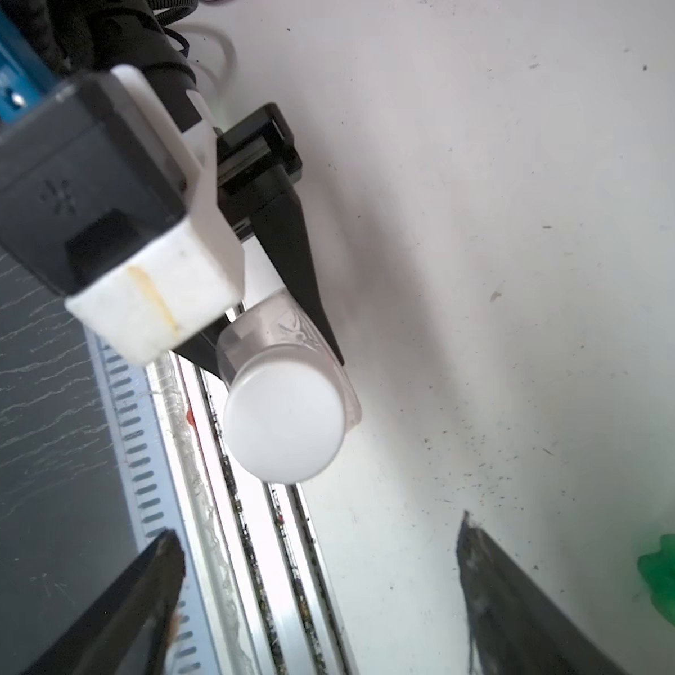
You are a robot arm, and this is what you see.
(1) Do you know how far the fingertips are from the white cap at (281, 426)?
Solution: 35 mm.
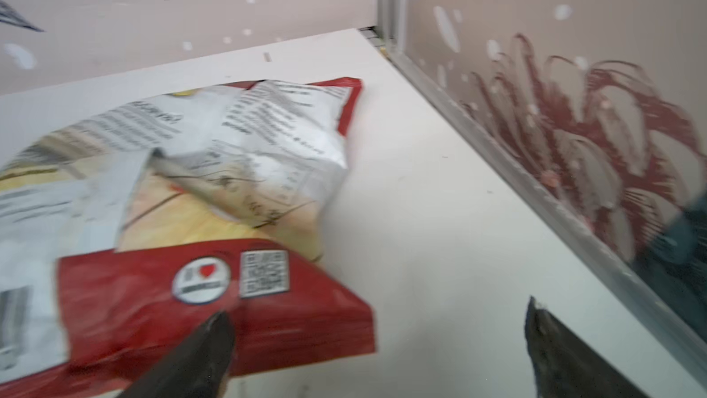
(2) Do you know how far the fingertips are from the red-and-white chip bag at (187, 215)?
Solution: 84 mm.
